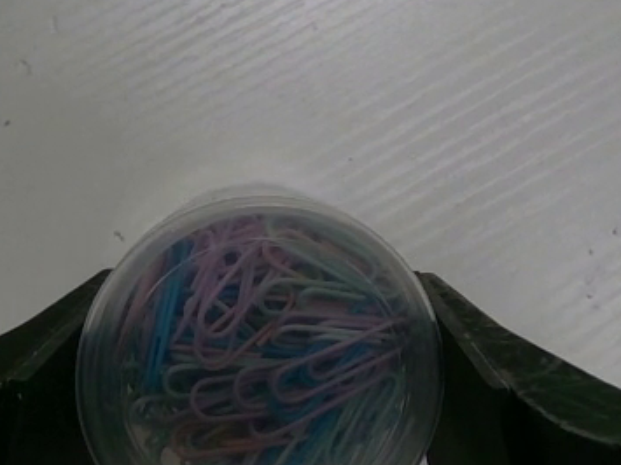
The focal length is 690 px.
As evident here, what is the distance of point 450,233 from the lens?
0.160m

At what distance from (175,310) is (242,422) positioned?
0.022m

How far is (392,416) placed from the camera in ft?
0.388

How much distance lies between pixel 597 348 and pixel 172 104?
116mm

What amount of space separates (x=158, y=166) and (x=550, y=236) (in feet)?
0.303

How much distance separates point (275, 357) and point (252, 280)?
0.013 m

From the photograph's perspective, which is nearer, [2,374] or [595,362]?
[2,374]

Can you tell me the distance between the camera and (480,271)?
161 millimetres

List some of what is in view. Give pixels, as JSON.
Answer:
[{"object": "small round clear tub", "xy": [258, 367]}]

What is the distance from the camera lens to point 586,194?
161 millimetres

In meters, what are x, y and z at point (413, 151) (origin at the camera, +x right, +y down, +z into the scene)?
(0.024, -0.019, 0.157)

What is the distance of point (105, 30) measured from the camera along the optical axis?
0.149 metres

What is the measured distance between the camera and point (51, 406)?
0.097m

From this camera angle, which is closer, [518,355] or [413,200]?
[518,355]

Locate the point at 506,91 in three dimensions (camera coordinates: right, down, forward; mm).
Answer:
(45, -32, 157)

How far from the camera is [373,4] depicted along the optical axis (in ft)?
0.500

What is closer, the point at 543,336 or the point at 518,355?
the point at 518,355

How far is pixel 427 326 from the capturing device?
0.120 m
